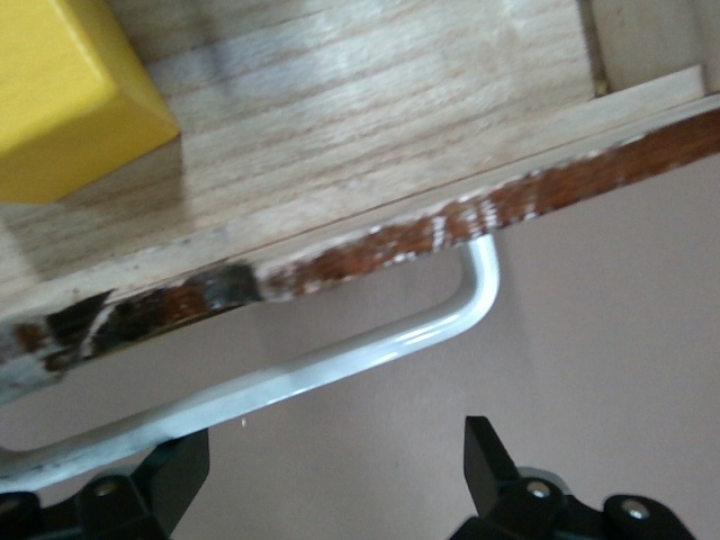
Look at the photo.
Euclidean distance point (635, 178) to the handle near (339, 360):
9.4 cm
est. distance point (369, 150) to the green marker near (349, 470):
not found
